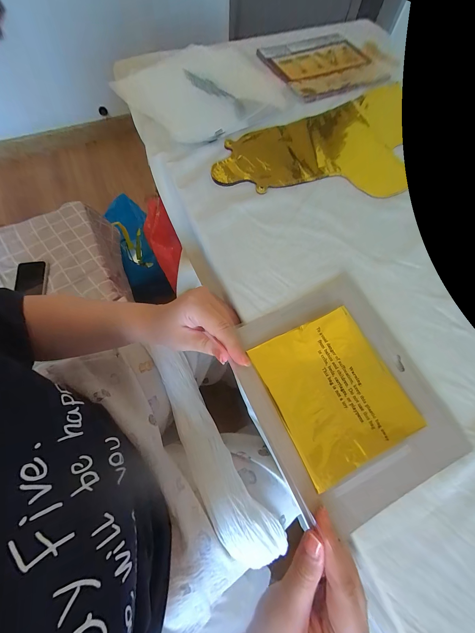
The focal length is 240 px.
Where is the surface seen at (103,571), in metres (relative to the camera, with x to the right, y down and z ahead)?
(-0.112, 0.214, 0.203)

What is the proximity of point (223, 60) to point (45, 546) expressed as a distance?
31.25 inches

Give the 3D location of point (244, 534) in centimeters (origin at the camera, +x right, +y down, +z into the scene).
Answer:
(0.9, 30.7, 34.2)

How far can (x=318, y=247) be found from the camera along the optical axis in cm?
29.7

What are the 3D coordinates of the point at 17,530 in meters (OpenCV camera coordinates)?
(-0.167, 0.163, 0.185)

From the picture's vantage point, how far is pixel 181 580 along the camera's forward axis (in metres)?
0.316

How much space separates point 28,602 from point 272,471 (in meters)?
0.324

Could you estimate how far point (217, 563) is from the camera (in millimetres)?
334

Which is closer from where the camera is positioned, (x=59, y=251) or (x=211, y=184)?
(x=211, y=184)

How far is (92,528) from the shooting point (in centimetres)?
21.8

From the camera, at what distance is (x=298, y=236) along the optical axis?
0.991 feet

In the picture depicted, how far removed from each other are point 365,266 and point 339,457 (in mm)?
211

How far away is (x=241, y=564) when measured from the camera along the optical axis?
1.123 feet

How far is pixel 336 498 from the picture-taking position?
200 millimetres

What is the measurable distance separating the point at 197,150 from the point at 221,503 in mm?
512

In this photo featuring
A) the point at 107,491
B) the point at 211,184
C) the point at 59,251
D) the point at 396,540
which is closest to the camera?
the point at 396,540

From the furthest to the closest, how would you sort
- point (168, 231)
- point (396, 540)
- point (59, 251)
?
point (59, 251) → point (168, 231) → point (396, 540)

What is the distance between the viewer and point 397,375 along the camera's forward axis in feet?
0.790

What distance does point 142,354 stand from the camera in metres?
0.423

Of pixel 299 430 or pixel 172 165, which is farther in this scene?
pixel 172 165

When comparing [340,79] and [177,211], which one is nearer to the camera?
[177,211]

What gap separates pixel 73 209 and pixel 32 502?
76.0 centimetres

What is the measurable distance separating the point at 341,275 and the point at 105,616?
0.367 metres
